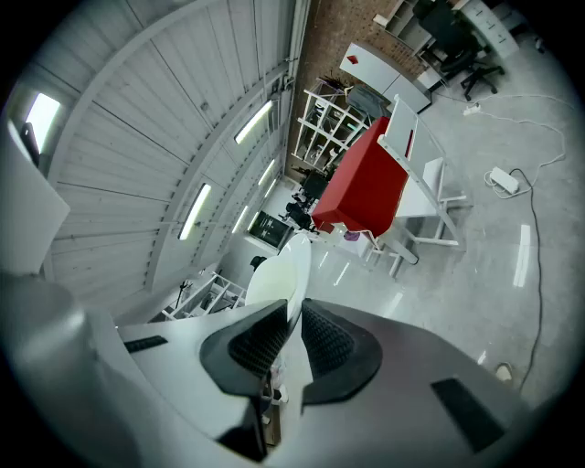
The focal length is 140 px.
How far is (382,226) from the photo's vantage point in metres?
0.682

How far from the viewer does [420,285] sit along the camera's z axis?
0.747 metres

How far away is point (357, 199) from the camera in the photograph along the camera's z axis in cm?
67.5

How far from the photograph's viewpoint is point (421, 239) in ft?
2.687

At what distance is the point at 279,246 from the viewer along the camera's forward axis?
424.1 centimetres
